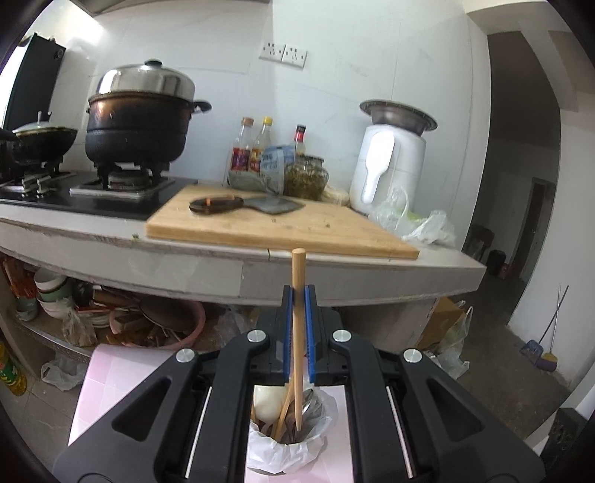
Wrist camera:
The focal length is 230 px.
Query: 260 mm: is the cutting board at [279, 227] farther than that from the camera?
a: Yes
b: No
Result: a
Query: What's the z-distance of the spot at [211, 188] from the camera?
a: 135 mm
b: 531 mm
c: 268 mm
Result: b
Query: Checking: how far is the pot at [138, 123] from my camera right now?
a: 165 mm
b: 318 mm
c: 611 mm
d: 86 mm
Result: b
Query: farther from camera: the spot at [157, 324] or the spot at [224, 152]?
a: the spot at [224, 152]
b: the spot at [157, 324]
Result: a
